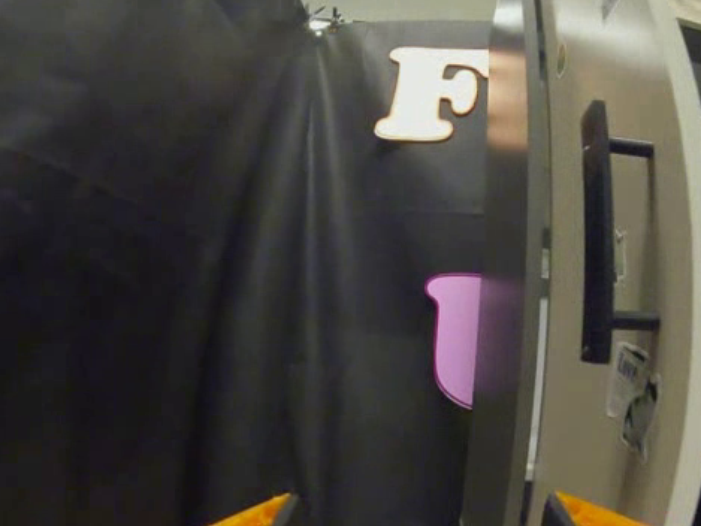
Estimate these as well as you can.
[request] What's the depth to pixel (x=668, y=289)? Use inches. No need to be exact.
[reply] 7 in.
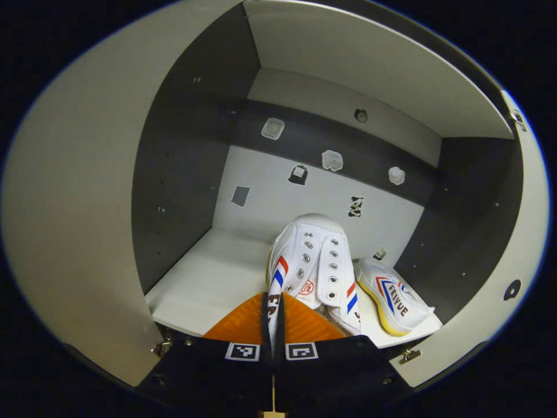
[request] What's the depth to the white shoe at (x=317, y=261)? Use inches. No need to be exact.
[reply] 7 in.
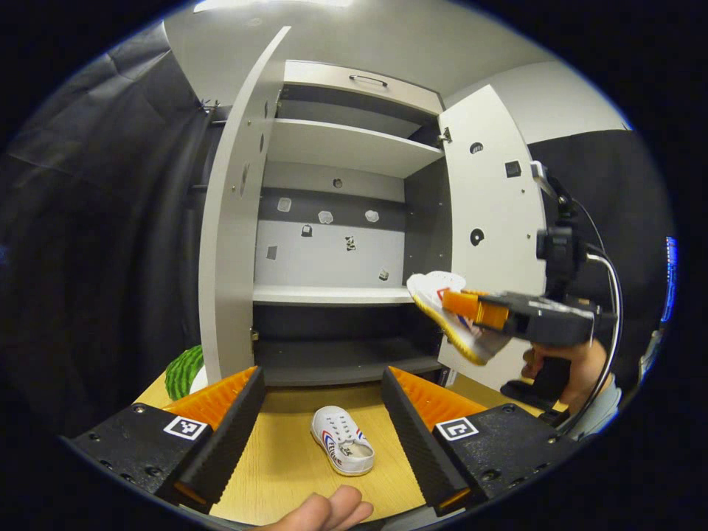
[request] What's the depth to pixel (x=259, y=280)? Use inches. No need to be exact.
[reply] 25 in.
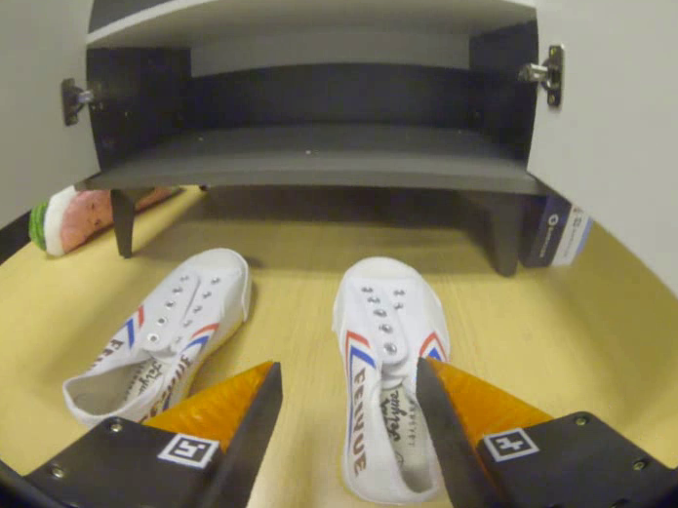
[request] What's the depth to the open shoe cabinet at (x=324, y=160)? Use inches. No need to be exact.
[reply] 10 in.
